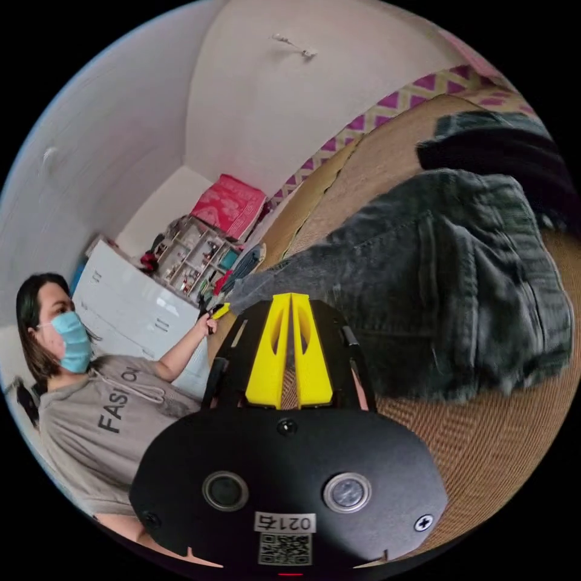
the spot at pixel (238, 166) or the spot at pixel (228, 149) farther away ... the spot at pixel (238, 166)
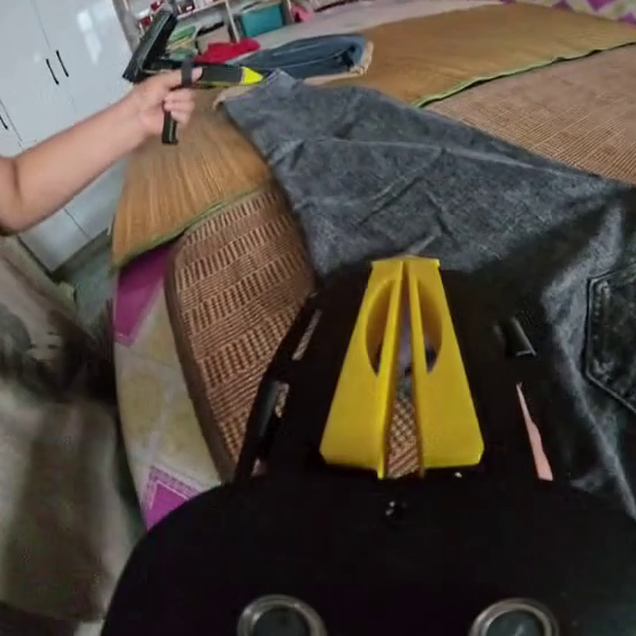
the spot at pixel (237, 387) or the spot at pixel (531, 234) farther away ... the spot at pixel (237, 387)
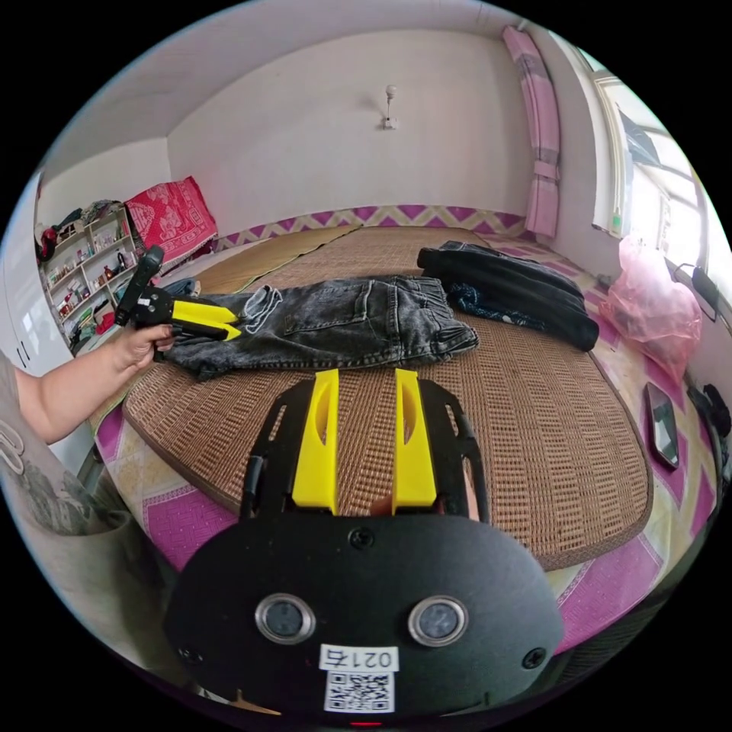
the spot at pixel (370, 236) or the spot at pixel (262, 389) farther away ... the spot at pixel (370, 236)
